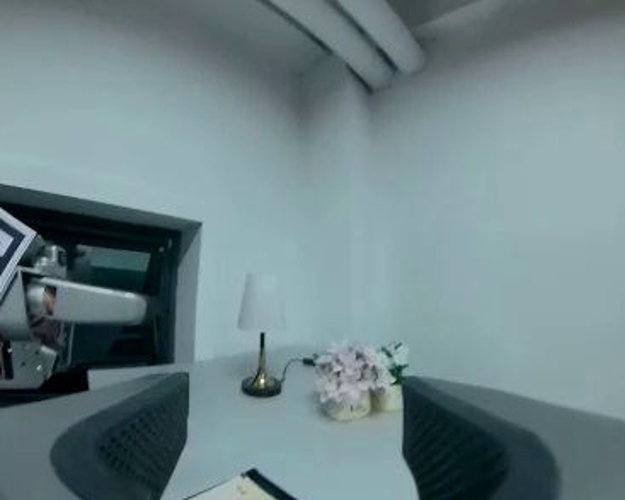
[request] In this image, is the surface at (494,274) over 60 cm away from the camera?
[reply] Yes.
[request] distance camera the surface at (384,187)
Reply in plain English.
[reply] 135.5 cm from the camera.
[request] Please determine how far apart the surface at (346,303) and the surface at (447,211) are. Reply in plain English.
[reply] Somewhere around 62.7 cm.
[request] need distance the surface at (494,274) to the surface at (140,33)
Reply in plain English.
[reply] The distance is about 190.0 cm.
